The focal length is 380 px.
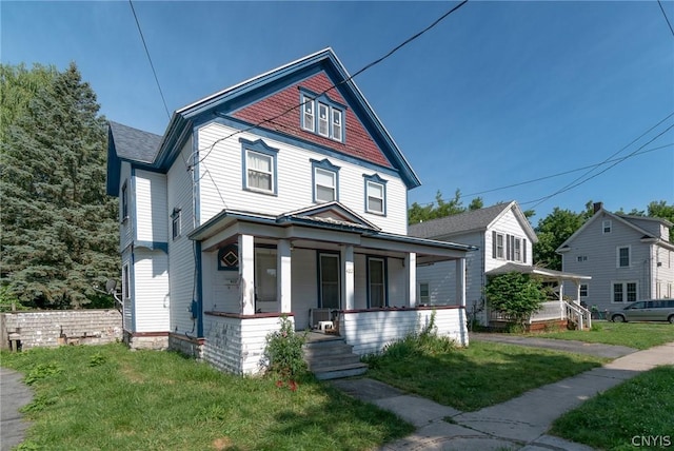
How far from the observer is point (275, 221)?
9141 millimetres

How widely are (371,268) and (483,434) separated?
9.76 m

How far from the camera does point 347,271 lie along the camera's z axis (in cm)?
1051

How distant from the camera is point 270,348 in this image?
27.1 feet

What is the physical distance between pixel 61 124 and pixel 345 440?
26.1 metres

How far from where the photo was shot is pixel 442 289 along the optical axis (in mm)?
21391

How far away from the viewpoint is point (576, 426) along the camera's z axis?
5.53 m

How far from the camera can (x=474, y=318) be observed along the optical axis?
792 inches

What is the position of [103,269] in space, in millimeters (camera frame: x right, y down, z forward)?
(-13525, 2534, 22219)

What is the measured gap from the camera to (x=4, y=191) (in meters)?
21.2

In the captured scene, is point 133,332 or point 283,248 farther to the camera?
point 133,332

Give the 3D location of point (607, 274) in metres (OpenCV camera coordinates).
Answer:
(20.72, 3.76, 29.39)

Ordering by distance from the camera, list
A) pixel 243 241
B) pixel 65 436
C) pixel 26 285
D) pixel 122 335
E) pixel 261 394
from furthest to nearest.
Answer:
1. pixel 26 285
2. pixel 122 335
3. pixel 243 241
4. pixel 261 394
5. pixel 65 436

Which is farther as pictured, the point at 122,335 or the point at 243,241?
the point at 122,335

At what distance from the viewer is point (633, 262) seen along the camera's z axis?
92.4 ft

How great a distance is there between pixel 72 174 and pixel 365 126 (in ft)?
61.1

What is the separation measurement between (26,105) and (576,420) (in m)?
34.2

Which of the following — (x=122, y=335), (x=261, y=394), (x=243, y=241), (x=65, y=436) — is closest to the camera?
(x=65, y=436)

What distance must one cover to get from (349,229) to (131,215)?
316 inches

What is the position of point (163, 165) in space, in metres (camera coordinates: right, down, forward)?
(-6.00, -2.06, 13.27)

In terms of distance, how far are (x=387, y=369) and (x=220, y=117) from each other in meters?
8.25

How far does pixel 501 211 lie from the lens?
21891mm

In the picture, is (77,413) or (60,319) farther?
(60,319)
